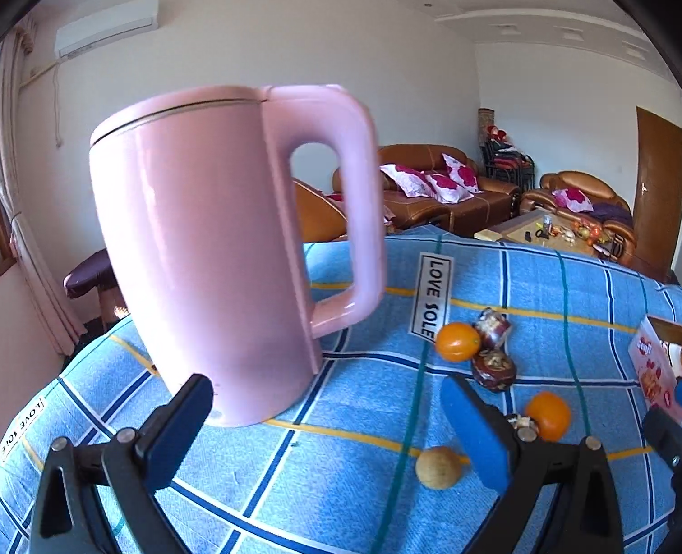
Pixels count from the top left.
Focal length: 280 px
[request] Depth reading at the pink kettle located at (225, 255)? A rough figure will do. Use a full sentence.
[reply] The estimated depth of the pink kettle located at (225, 255) from the camera is 131 mm.
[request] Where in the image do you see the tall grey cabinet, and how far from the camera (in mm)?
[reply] No tall grey cabinet in view, so I can't say.
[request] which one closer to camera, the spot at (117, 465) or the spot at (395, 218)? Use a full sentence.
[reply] Of the spot at (117, 465) and the spot at (395, 218), the shallower in depth is the spot at (117, 465).
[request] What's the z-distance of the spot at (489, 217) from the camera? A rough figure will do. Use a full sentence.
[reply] Looking through the camera, the spot at (489, 217) is about 2334 mm away.
